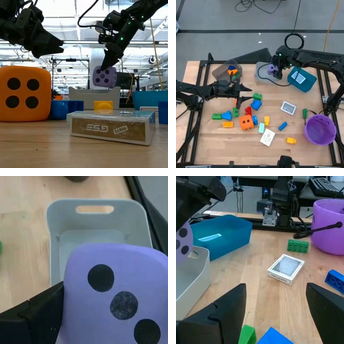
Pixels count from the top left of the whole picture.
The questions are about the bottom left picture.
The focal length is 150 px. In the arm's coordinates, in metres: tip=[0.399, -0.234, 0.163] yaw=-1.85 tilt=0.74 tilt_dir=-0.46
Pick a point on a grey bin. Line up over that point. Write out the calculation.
Grey bin: at (98, 222)
Where the gripper would land: (118, 286)
Gap right in the picture: about 0.000 m
Gap up in the picture: about 0.134 m
Picture right, in the arm's axes = (cos(yaw), sin(yaw)) = (cos(-1.85), sin(-1.85)) = (-0.276, -0.961)
Picture up, in the arm's axes = (-sin(yaw), cos(yaw)) = (0.961, -0.276)
Move = gap right * picture right + gap up * picture up = 0.000 * (-0.276, -0.961) + 0.134 * (0.961, -0.276) = (0.129, -0.037) m
Target = tip + move = (0.399, -0.234) + (0.129, -0.037) = (0.528, -0.271) m
Length of the move = sqrt(0.129^2 + (-0.037)^2) = 0.134 m
Lined up before the move (within 0.02 m)? 0.134 >= 0.02, so no
